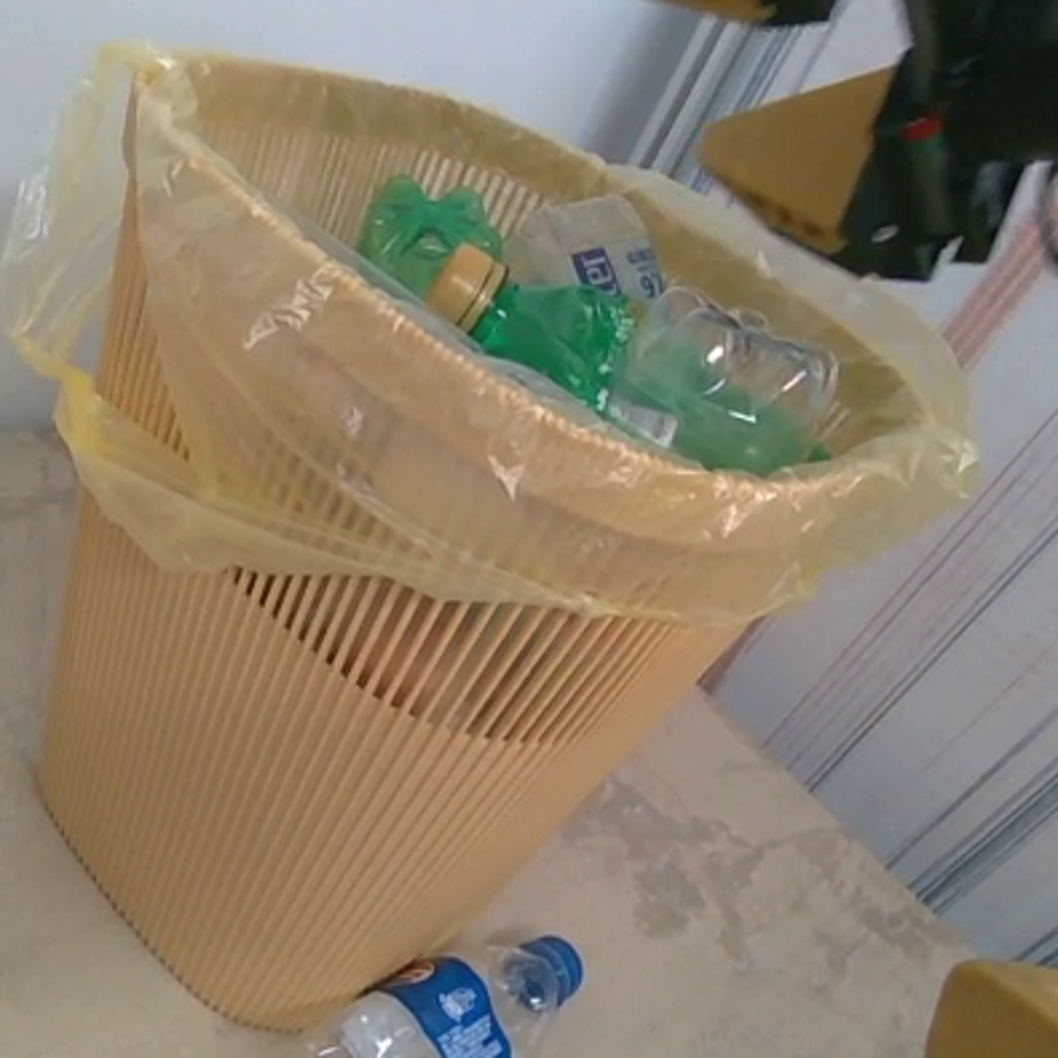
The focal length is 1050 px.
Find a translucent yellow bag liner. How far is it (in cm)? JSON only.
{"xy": [357, 443], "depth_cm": 25.0}
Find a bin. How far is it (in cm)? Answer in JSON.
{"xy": [392, 601], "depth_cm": 27.9}
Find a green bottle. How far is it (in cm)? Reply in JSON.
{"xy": [411, 234], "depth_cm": 40.4}
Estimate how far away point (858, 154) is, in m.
0.31
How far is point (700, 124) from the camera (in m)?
0.75
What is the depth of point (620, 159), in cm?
79.4
